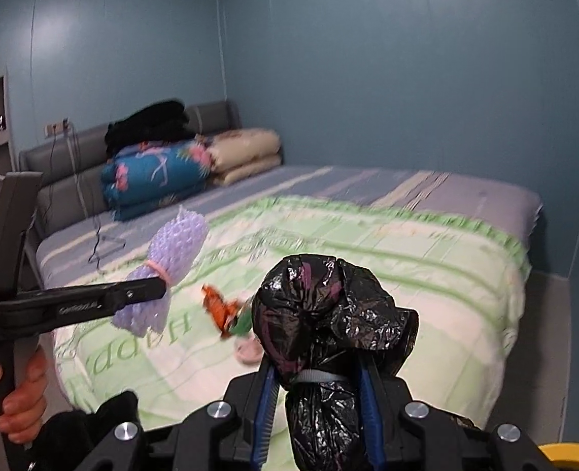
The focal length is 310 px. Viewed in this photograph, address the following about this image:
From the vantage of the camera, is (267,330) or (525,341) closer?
(267,330)

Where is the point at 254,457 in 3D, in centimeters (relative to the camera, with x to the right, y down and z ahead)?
(-1.0, 5.3, 6.2)

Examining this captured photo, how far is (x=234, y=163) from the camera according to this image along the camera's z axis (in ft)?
6.580

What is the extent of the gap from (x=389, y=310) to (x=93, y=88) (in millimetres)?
2494

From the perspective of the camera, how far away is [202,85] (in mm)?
2443

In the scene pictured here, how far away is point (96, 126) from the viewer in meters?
1.851

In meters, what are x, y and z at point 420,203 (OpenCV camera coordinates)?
(0.491, -0.130, 1.105)

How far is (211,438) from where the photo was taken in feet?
0.208

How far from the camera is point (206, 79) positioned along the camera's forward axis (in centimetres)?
244.7

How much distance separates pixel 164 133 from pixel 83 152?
2.095ft

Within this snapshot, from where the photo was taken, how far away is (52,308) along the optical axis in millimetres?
143

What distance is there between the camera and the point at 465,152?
57.14 inches

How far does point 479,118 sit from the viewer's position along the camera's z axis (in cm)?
132.4

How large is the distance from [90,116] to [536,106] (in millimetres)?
2726

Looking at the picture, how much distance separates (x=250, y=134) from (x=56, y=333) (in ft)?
6.088

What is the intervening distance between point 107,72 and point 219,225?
1.802 metres

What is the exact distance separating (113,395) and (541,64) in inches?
76.23

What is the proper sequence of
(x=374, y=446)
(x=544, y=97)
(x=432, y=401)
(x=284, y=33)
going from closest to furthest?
(x=374, y=446)
(x=432, y=401)
(x=544, y=97)
(x=284, y=33)

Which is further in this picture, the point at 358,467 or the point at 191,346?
the point at 191,346

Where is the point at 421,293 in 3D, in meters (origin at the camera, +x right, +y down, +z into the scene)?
(0.226, 0.098, 0.496)

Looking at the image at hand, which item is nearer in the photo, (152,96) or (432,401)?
(432,401)

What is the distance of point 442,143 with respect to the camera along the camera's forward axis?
153.2cm

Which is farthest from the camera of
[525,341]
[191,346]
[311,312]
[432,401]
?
[525,341]
